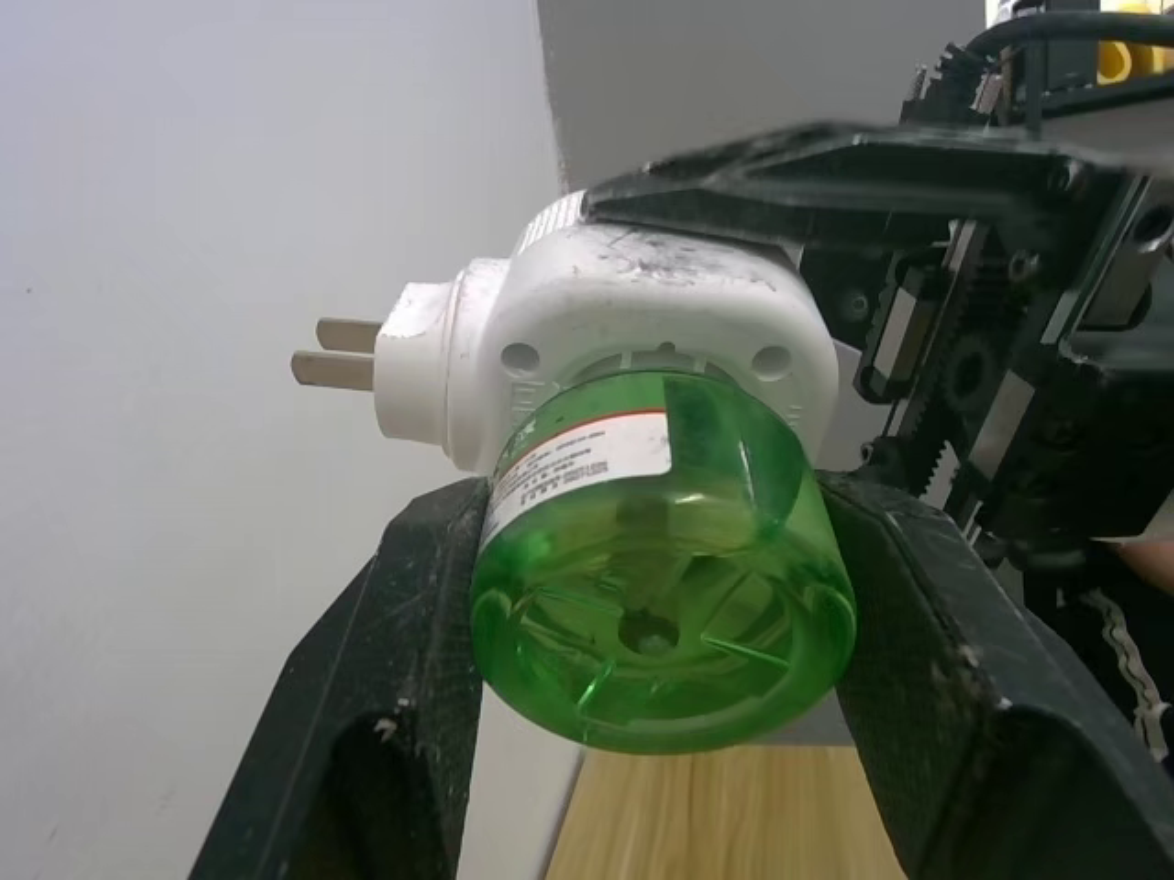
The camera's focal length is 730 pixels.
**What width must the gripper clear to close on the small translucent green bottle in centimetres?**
3.6 cm

